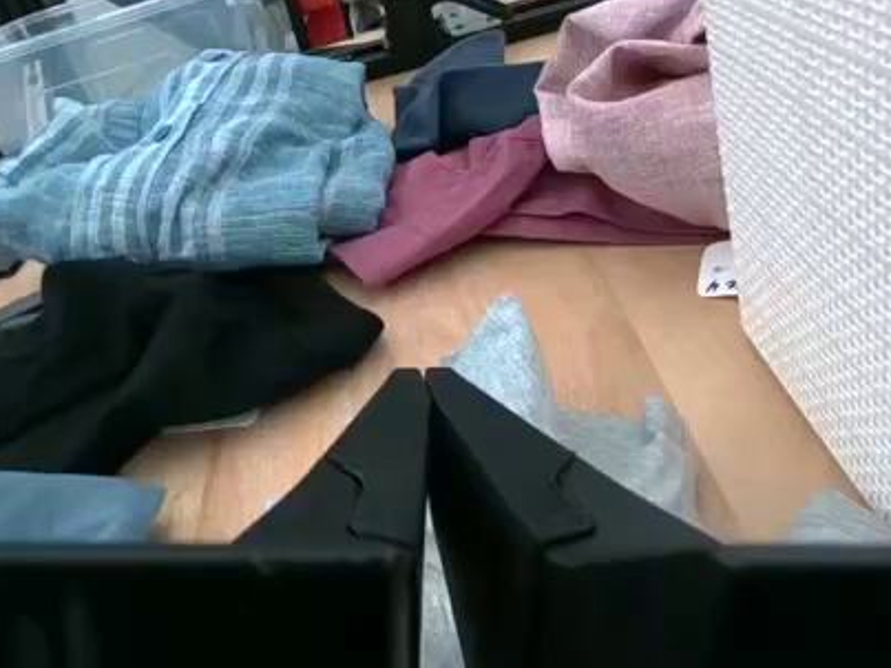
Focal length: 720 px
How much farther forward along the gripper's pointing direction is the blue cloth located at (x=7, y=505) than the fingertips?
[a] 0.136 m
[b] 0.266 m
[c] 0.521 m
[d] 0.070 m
a

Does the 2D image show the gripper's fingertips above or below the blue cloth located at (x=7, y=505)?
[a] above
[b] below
a

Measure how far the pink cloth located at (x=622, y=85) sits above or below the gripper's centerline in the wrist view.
Up 0.018 m

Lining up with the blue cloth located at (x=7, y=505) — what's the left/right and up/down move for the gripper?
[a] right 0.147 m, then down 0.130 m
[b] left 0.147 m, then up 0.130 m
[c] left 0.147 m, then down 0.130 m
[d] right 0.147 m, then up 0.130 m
c

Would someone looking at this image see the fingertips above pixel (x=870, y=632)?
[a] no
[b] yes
b

